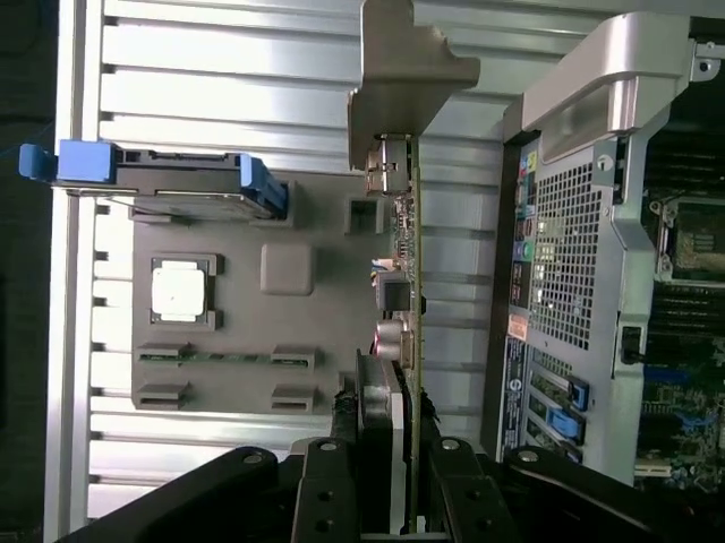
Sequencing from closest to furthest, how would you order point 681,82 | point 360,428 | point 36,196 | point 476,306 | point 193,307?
point 360,428
point 681,82
point 193,307
point 476,306
point 36,196

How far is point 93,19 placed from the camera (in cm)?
37.8

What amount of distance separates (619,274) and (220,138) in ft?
1.05

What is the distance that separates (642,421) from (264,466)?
1.322 feet

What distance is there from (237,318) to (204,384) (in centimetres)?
6.4

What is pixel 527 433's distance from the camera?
0.38 m

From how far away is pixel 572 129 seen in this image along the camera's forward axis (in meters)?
0.29

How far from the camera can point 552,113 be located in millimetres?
293

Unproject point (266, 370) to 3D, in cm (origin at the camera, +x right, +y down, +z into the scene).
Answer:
(-8.2, 8.1, 38.6)

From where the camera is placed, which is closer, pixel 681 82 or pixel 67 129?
pixel 681 82

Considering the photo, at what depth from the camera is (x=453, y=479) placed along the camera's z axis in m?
0.09

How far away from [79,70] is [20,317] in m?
1.12

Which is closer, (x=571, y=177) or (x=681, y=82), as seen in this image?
(x=681, y=82)

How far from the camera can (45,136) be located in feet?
3.70

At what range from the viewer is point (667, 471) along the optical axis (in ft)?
1.24

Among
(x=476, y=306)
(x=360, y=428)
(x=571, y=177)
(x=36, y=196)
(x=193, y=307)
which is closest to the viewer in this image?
(x=360, y=428)

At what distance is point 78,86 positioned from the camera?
38.1 centimetres

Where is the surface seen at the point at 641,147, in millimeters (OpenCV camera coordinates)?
(151, -70, 238)

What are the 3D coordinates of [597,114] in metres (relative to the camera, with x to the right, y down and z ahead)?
(0.135, -0.093, 0.252)

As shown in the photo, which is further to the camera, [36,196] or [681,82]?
[36,196]

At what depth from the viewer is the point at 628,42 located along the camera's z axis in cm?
22.2

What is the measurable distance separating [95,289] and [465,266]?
324 millimetres

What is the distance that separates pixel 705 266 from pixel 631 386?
0.738ft
